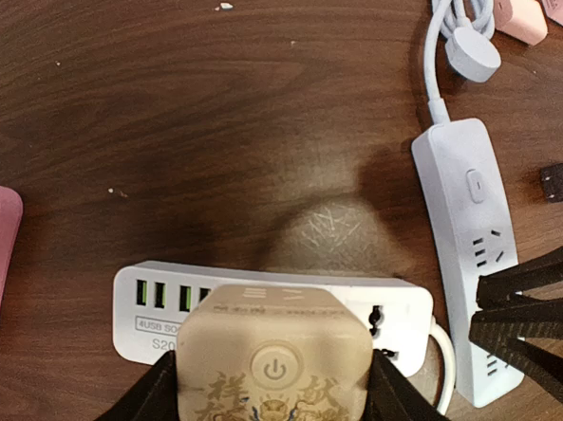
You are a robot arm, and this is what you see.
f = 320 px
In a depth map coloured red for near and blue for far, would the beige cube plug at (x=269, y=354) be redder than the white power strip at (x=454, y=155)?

yes

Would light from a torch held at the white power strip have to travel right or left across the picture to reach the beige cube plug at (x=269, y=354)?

left

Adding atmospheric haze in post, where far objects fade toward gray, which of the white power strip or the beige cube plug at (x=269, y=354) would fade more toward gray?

the white power strip

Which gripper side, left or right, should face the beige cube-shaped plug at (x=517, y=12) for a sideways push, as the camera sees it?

right

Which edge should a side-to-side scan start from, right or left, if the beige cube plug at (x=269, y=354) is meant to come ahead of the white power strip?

left

